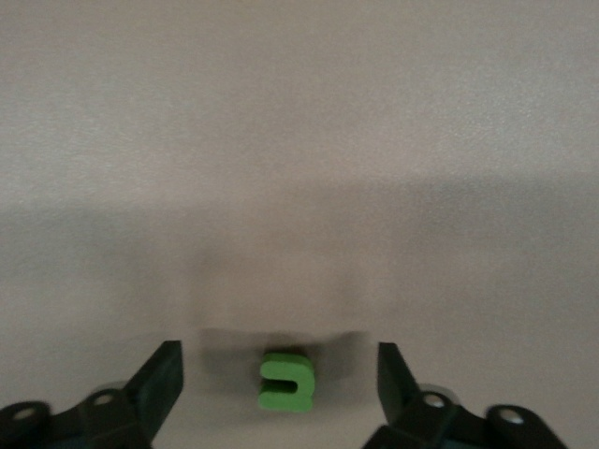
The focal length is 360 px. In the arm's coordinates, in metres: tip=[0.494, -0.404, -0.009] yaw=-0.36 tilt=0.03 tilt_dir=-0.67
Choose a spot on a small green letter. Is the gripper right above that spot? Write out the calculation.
Small green letter: pixel (287, 373)
Spot straight below the gripper: (279, 365)
Gap right in the picture ≈ 0.003 m
Gap up in the picture ≈ 0.000 m
Picture right, in the arm's axes = (cos(yaw), sin(yaw)) = (cos(-0.36), sin(-0.36)) = (0.936, -0.352)
Picture up, in the arm's axes = (-sin(yaw), cos(yaw)) = (0.352, 0.936)
Move = gap right · picture right + gap up · picture up = 0.003 · (0.936, -0.352) + 0.000 · (0.352, 0.936) = (0.003, -0.001) m
New position = tip + move = (0.494, -0.404) + (0.003, -0.001) = (0.497, -0.405) m
Distance to move = √(0.003² + (-0.001)²) = 0.003 m
Lined up (within 0.02 m)? 0.003 < 0.02, so yes
